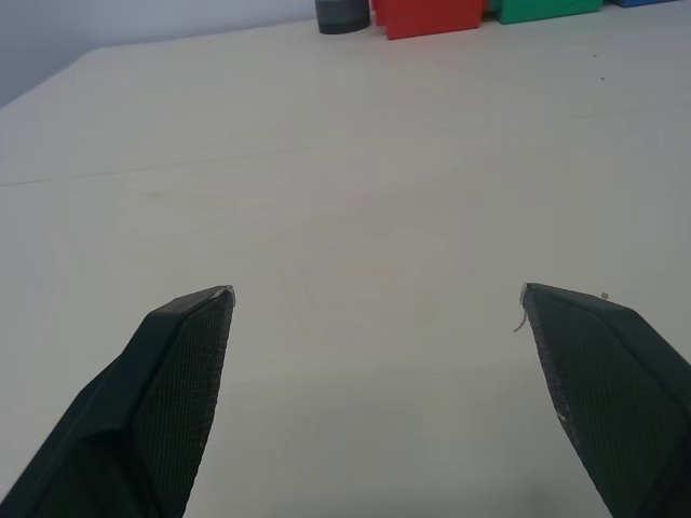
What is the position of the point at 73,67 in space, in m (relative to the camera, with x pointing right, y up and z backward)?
(-0.397, 0.284, -0.618)

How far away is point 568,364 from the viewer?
8.4cm

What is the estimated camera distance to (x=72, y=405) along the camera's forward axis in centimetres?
6.1

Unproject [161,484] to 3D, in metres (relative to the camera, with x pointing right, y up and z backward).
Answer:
(-0.028, -0.034, -0.064)

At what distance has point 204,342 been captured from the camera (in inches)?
3.26

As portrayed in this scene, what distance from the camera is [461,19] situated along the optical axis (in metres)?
0.49

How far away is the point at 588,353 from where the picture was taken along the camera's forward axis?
77 millimetres

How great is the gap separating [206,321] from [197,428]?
0.066 ft

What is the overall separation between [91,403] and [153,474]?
0.55 inches

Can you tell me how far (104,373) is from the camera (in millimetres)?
65

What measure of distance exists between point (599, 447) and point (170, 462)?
0.07 meters

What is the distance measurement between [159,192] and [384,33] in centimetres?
38.5

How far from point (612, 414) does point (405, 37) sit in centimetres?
52.0

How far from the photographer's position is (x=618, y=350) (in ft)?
0.23

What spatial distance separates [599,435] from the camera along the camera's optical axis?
0.243ft

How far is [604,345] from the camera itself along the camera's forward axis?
0.07 metres

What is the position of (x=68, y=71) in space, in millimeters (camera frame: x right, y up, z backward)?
(-397, 272, -606)

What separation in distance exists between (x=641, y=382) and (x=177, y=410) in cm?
7.3
